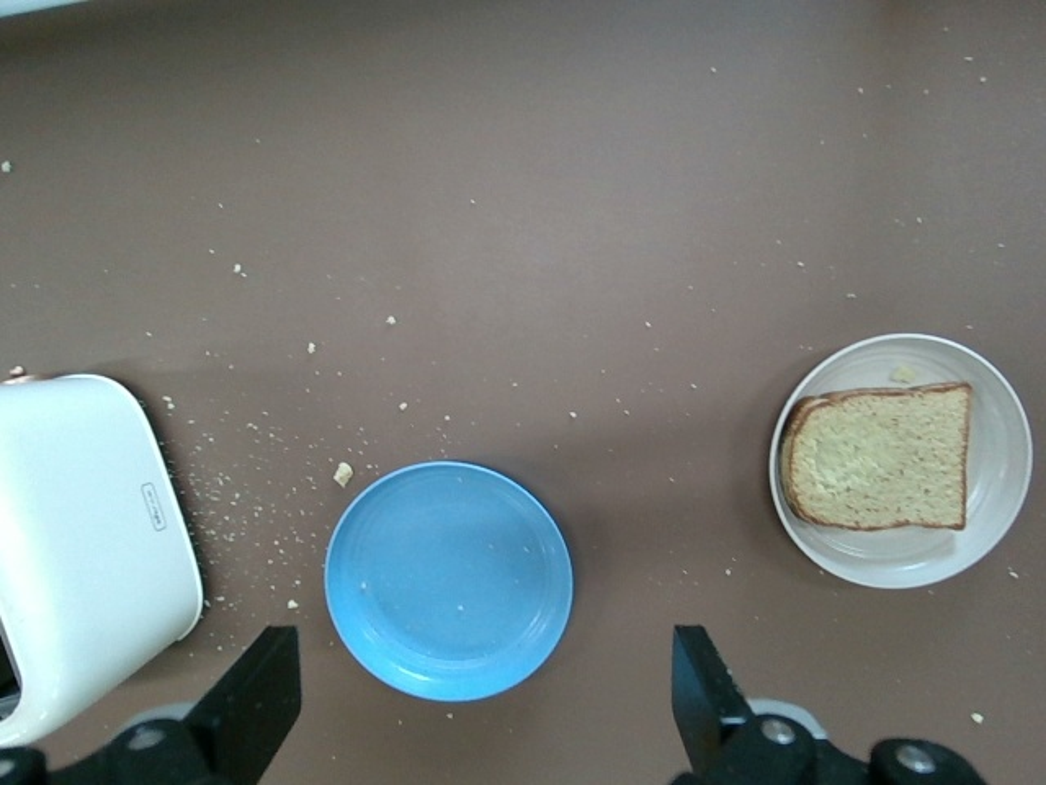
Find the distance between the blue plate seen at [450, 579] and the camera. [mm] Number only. 519
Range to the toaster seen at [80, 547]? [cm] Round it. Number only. 41
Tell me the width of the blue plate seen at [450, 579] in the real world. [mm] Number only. 198
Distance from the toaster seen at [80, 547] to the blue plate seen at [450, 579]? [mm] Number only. 258
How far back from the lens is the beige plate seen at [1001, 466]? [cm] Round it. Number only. 49
